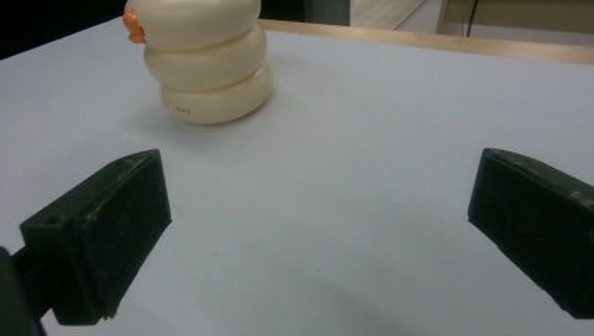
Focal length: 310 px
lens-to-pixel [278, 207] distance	7.4 inches
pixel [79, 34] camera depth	20.5 inches
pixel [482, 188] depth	3.1 inches
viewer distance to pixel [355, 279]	5.8 inches
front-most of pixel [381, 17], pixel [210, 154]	pixel [210, 154]
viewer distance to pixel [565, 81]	10.0 inches
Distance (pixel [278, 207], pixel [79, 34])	21.9 inches
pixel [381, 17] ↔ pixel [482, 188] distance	107.6 inches
